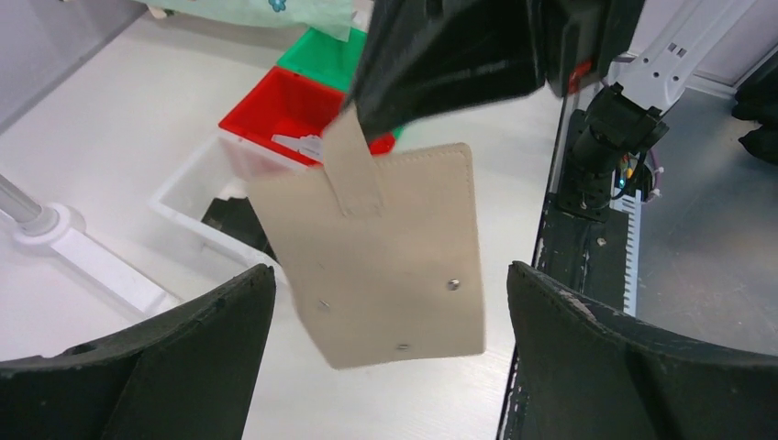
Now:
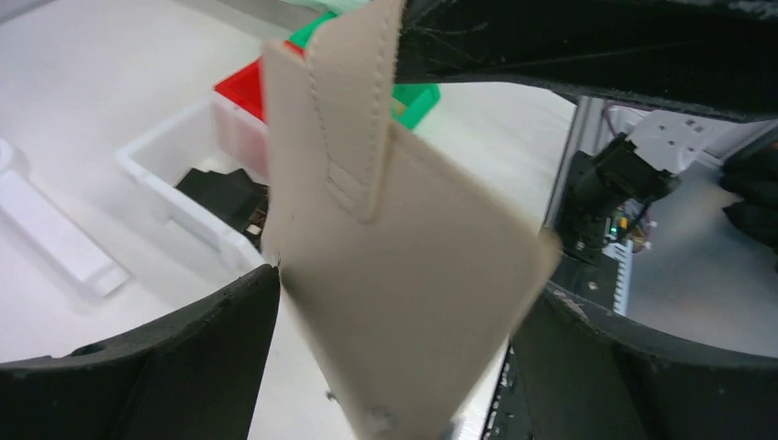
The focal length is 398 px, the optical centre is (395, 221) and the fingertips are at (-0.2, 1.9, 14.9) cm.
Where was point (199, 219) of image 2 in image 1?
[225, 245]
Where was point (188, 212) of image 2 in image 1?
[215, 240]
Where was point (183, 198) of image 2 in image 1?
[209, 229]
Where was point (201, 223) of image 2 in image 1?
[227, 247]
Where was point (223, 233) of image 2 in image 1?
[246, 253]
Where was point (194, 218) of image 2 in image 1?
[221, 245]
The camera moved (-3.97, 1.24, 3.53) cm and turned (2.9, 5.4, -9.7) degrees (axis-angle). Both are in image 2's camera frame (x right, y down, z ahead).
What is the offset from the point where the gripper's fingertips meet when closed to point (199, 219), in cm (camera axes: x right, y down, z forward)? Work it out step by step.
In image 1: (225, 245)
Lens distortion: small
With the camera's turn undone = (225, 245) rotated by (-2.9, -5.4, 9.7) degrees = (175, 233)
Parallax in x = 175 − 199 = -24 px
Pixels from centre = 175 − 395 = -220 px
Depth = (focal length × move right − pixels from centre × move ahead) ÷ parallax = (398 × (-3.97) − (-220) × 3.53) ÷ (-24) = (-1580.06 − (-776.6)) ÷ (-24) = -803.46 ÷ (-24) = 33.5 cm
Right of the camera = (x − centre x) × depth ÷ focal length = (199 − 395) × 33.5 ÷ 398 = -16.5 cm
Down from the camera = (y − centre y) × depth ÷ focal length = (219 − 221) × 33.5 ÷ 398 = -0.2 cm
Offset = (right, down, depth) − fingertips = (-16.5, -0.2, 33.5) − (-0.2, 1.9, 14.9) = (-16.3, -2.1, 18.6) cm
Would closing now pinch that exact spot? no
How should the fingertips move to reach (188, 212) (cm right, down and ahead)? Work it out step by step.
In image 1: (215, 240)
Lens distortion: small
With the camera's turn undone = (215, 240) rotated by (-2.9, -5.4, 9.7) degrees = (165, 226)
Parallax in x = 165 − 188 = -23 px
Pixels from centre = 165 − 395 = -230 px
Depth = (focal length × move right − pixels from centre × move ahead) ÷ parallax = (398 × (-3.97) − (-230) × 3.53) ÷ (-23) = (-1580.06 − (-811.9)) ÷ (-23) = -768.16 ÷ (-23) = 33.4 cm
Right of the camera = (x − centre x) × depth ÷ focal length = (188 − 395) × 33.4 ÷ 398 = -17.4 cm
Down from the camera = (y − centre y) × depth ÷ focal length = (212 − 221) × 33.4 ÷ 398 = -0.8 cm
Offset = (right, down, depth) − fingertips = (-17.4, -0.8, 33.4) − (-0.2, 1.9, 14.9) = (-17.2, -2.7, 18.5) cm
Would closing now pinch that exact spot? no
